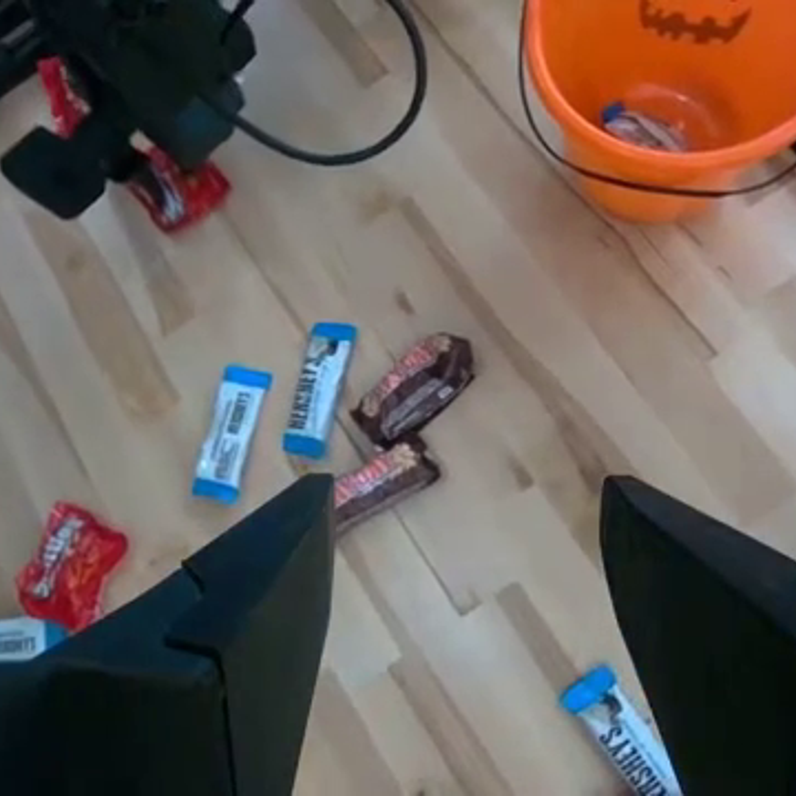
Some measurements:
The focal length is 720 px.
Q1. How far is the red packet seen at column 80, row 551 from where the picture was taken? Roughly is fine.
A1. Somewhere near 49 cm.

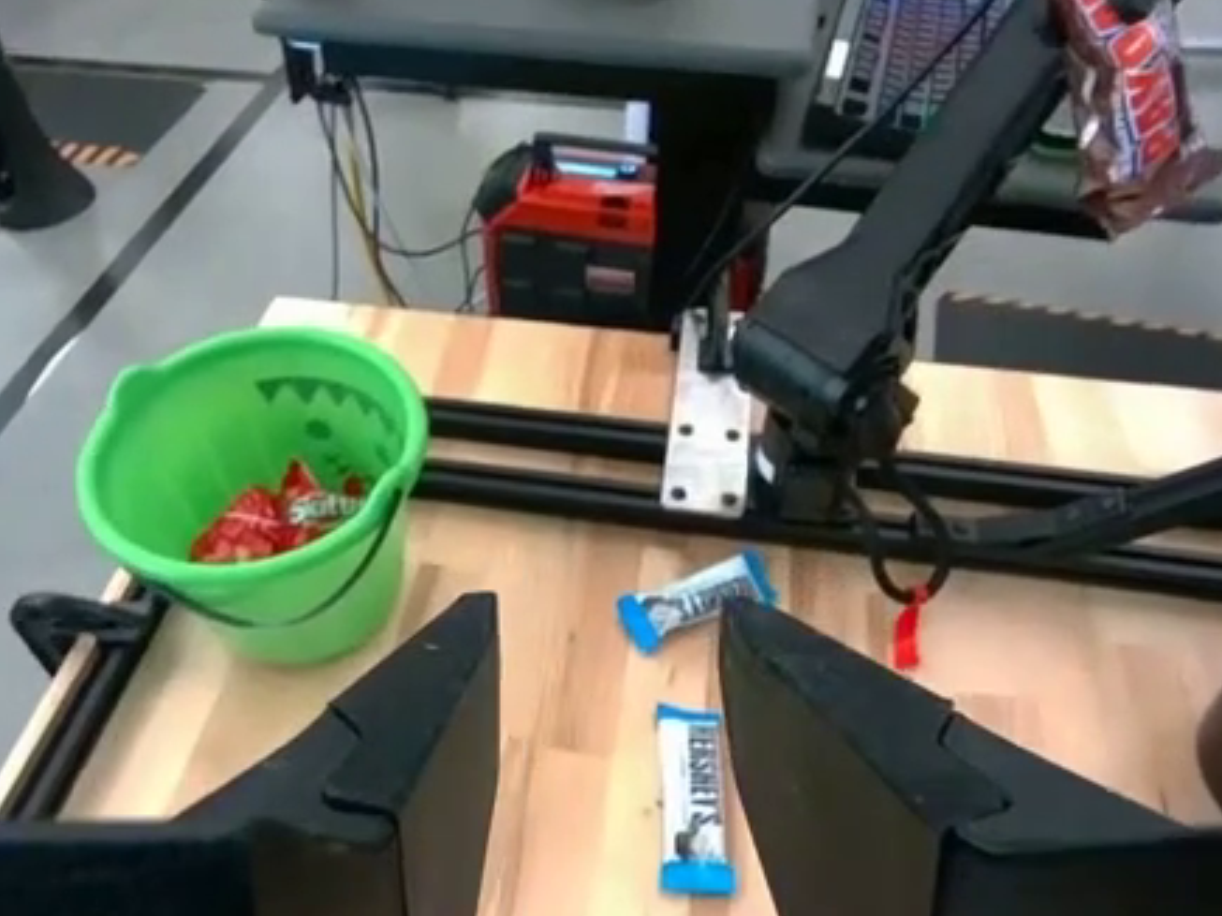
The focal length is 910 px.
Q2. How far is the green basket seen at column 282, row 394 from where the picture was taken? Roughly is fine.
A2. Somewhere near 52 cm.

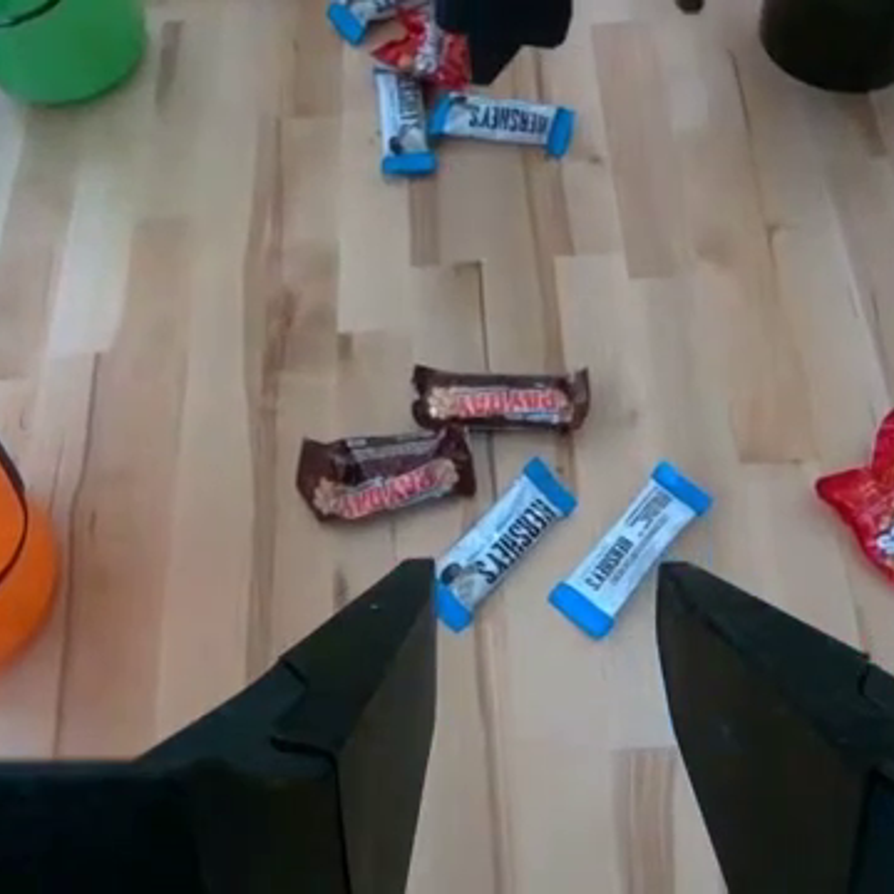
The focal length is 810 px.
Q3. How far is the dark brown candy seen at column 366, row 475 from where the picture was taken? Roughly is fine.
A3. Somewhere near 42 cm.

